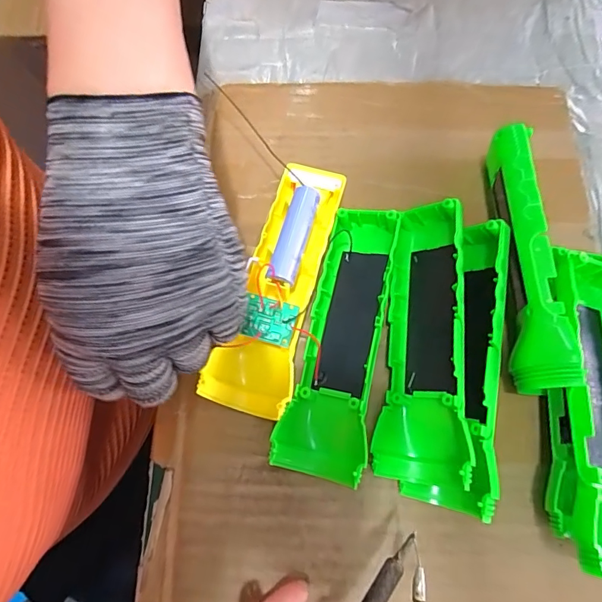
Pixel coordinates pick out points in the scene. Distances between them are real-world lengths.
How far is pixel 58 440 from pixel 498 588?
0.811ft

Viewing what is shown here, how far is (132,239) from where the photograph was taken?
0.16 m

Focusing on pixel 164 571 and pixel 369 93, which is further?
pixel 369 93

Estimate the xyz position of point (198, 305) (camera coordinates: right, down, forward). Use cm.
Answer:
(-4.4, 0.2, 18.2)

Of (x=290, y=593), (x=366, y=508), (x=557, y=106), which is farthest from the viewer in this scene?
(x=557, y=106)

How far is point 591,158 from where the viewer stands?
313 mm

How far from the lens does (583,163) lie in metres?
0.31

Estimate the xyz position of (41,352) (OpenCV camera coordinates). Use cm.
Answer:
(-12.9, 2.5, 20.8)

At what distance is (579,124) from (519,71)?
6.2 centimetres

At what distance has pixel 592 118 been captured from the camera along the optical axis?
0.32m

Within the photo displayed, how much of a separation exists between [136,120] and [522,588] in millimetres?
301

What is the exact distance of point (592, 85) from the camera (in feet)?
1.09

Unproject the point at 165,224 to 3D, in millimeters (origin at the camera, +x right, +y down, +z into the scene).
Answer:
(-56, -32, 172)

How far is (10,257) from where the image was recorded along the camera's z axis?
19.1 centimetres

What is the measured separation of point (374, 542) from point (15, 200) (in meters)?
0.26

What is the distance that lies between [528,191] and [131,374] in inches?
9.40

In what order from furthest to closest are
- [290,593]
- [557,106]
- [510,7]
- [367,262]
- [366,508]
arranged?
[510,7], [557,106], [367,262], [366,508], [290,593]

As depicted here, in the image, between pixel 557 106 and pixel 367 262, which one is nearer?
pixel 367 262

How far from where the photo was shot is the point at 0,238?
188 millimetres

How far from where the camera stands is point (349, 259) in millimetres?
283

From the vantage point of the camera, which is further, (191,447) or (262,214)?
(262,214)

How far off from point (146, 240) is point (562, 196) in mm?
282

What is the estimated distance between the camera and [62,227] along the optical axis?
0.533ft
